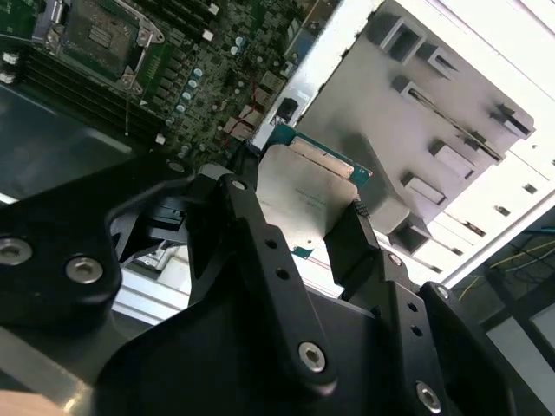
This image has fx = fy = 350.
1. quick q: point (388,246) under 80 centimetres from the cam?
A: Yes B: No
A
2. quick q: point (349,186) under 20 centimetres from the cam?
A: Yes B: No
A
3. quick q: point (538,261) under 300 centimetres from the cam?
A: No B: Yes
B
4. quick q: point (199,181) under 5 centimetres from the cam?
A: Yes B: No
B
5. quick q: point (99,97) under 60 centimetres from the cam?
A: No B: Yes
B
